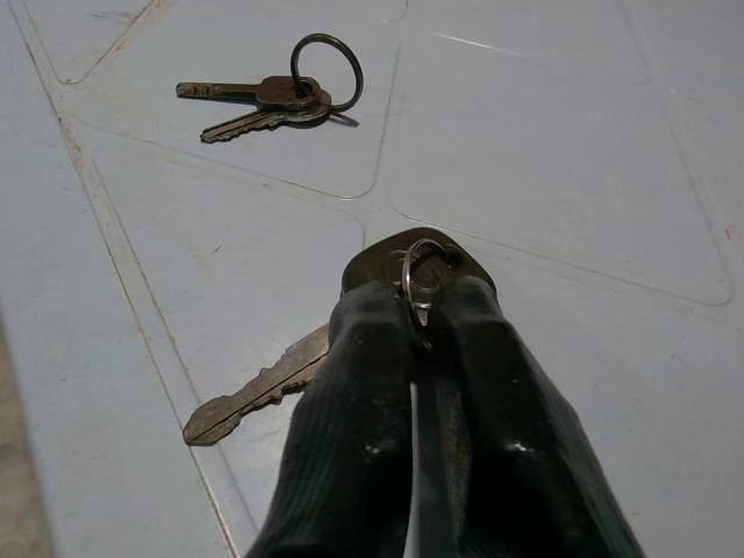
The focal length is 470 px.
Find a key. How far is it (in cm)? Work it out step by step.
Position in the image: (262, 119)
Endpoints: (204, 142), (329, 104)
Size in pixels = √((329 − 204)² + (142 − 104)²) = 131 px
Physical size ≈ 4.5 cm
Depth = focal length × physical size / size in pixels = 470 × 4.5 / 131 = 16.1 cm
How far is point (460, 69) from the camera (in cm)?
19.7
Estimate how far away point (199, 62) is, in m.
0.178
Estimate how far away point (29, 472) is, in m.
0.092
